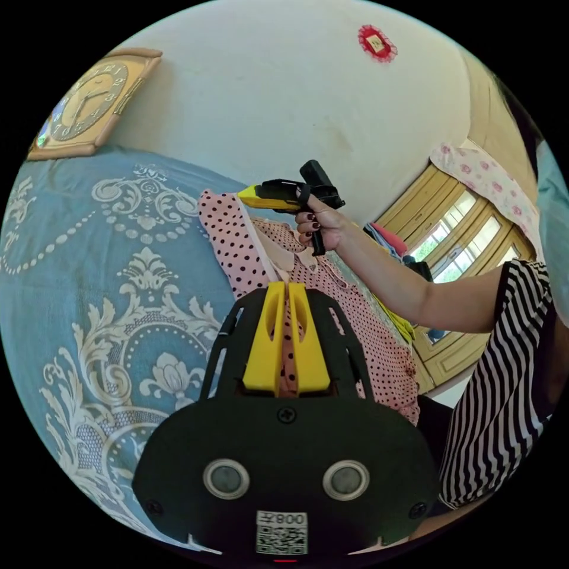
- From this vantage point, how far off is the surface at <174, 232>? Measure in centimeters.
- 21.2cm
- Is the surface at <333, 220> at less than 13cm from the camera? Return a boolean.
- false
- I need to know which is nearer the camera, the surface at <226, 179> or the surface at <320, 236>.
- the surface at <320, 236>
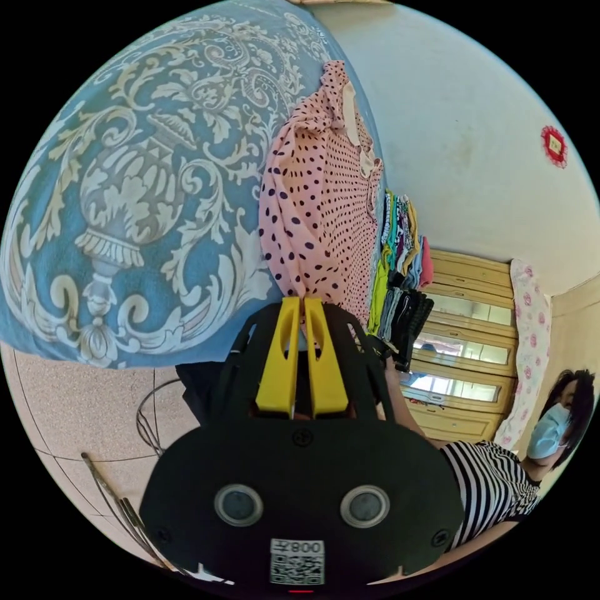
- From this vantage point, how far off is the surface at <444, 285>? Measure in centimeters.
- 127.8cm
- Is the surface at <154, 289> at less than 20cm from the camera? Return a boolean.
- true
- I need to know which is nearer the camera, the surface at <230, 299> or the surface at <444, 288>.
- the surface at <230, 299>
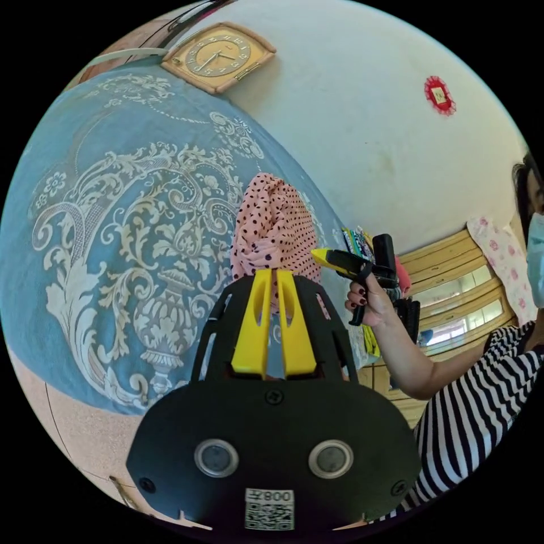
- From this vantage point, how far off is the surface at <157, 256>? Measure in centimeters.
- 14.5cm
- Is the surface at <149, 264> at less than 5.5cm from the camera? Return a boolean.
- false
- I need to know which is nearer the camera, the surface at <344, 177> or the surface at <197, 303>.
- the surface at <197, 303>
